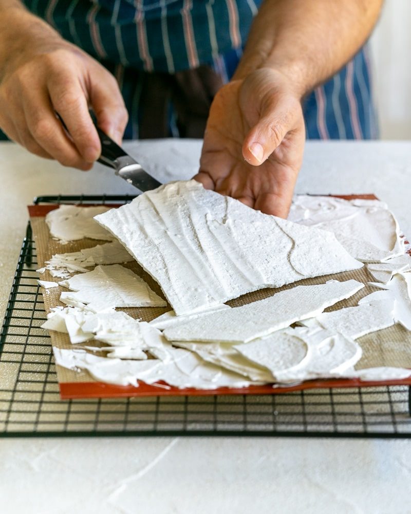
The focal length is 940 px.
max dimension of the broken meringue piece at (218,245) = 8 inches
the broken meringue piece at (218,245) range from camera = 28 inches
